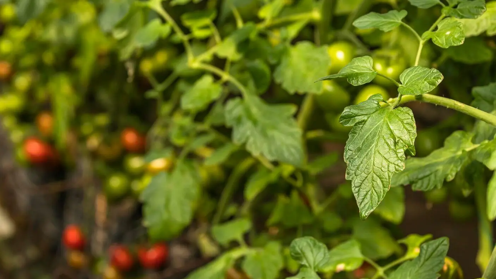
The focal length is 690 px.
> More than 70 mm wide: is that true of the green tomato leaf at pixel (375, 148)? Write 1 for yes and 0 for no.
0
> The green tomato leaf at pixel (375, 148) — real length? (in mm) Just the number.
73
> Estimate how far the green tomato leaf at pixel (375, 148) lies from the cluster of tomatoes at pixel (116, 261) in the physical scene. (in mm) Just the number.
533
